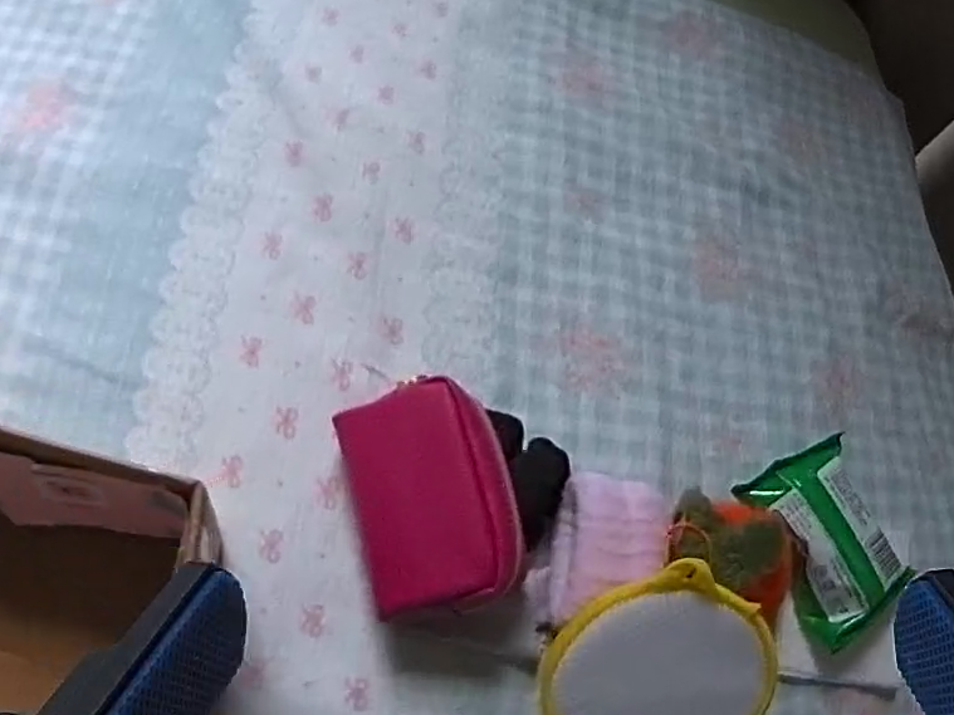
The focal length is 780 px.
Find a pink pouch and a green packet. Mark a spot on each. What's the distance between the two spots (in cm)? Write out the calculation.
Pink pouch: pixel (422, 464), depth ≈ 32.4 cm
Green packet: pixel (849, 578), depth ≈ 37.8 cm
Gap across the image ≈ 22.0 cm
Depth gap = 37.8 - 32.4 = 5.4 cm
Straight-line distance = sqrt(gap across the image^2 + depth gap^2) = sqrt(22.0^2 + 5.4^2) = 22.7 cm
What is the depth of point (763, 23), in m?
0.610
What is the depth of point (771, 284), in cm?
49.5
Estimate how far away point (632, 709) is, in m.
0.327
